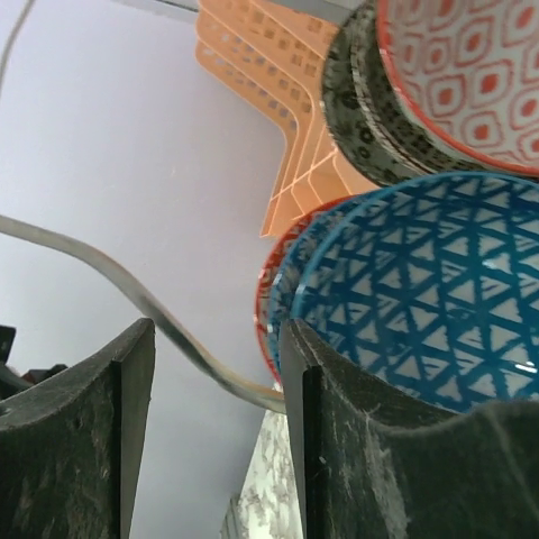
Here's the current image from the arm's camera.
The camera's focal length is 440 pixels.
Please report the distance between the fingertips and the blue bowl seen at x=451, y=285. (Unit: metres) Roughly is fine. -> 0.11
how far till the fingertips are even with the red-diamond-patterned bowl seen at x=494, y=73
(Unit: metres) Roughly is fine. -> 0.11
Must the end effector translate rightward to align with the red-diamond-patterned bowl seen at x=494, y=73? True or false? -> True
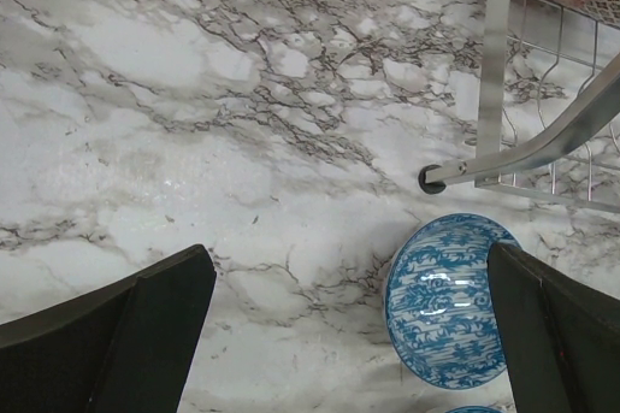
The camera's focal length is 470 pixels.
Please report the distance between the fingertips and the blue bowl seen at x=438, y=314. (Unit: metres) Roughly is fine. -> 0.23
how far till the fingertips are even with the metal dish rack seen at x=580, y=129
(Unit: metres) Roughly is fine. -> 0.09
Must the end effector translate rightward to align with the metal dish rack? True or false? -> True
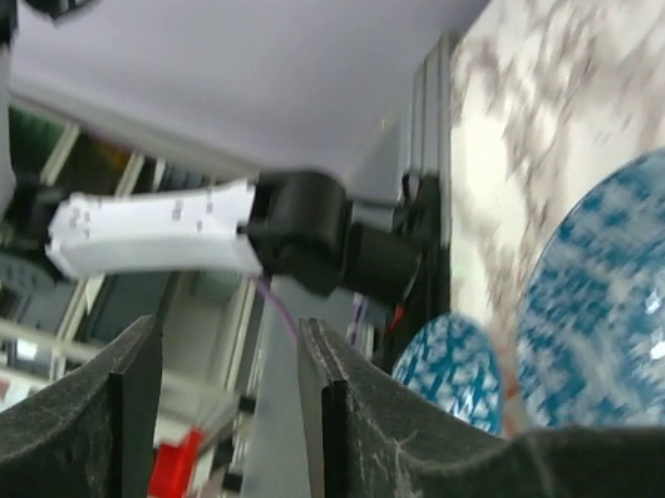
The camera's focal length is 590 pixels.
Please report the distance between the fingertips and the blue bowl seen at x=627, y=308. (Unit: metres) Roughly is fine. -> 0.19
